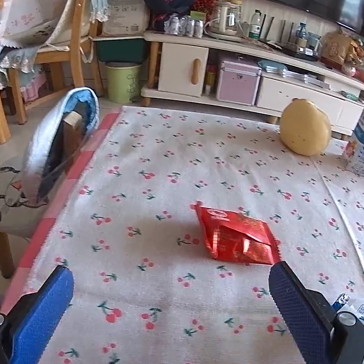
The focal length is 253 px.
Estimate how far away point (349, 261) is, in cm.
20.1
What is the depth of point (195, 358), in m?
0.139
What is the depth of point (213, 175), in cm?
27.9
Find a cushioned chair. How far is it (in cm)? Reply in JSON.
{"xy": [43, 175], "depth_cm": 33.2}
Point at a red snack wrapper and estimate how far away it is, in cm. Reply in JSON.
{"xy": [234, 235], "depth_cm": 19.3}
